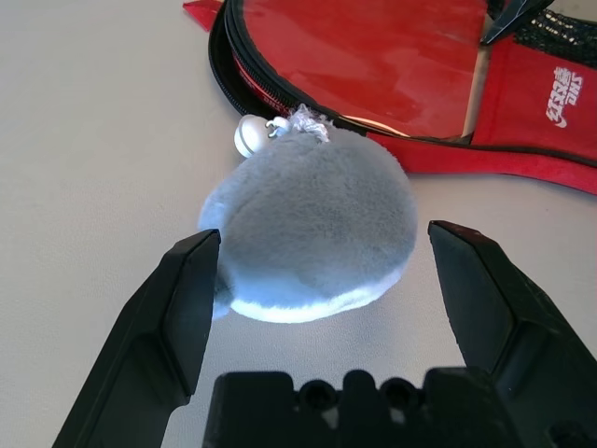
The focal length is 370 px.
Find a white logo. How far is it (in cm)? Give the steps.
Location: (569, 83)
Edge pixels: (550, 95), (576, 100)
Size in pixels = sqrt((576 - 550)^2 + (100 - 95)^2) = 26 px
Actual size: about 1.5 cm
Distance = focal length * actual size / size in pixels = 370 * 1.5 / 26 = 21.3 cm
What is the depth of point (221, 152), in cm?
20.1
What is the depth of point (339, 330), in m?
0.164
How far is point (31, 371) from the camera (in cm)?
15.2
